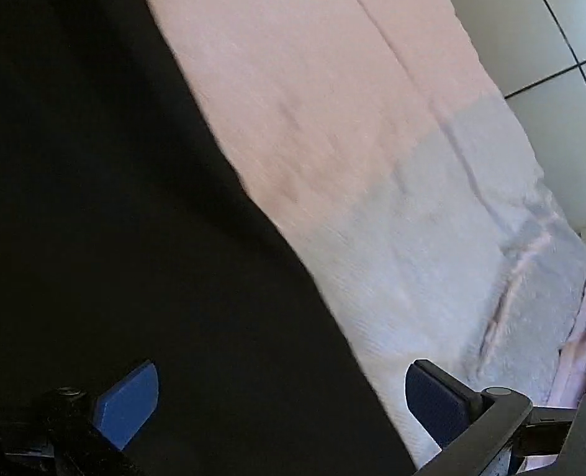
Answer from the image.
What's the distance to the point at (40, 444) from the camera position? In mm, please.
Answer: Its depth is about 74mm.
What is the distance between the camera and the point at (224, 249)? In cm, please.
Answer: The depth is 27.7cm.
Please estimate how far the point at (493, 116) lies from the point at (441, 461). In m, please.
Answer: Looks like 0.866m.
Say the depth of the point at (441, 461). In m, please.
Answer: 0.067m or so.
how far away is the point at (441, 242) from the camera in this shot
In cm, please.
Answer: 50.0cm, roughly.
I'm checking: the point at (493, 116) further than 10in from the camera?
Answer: Yes
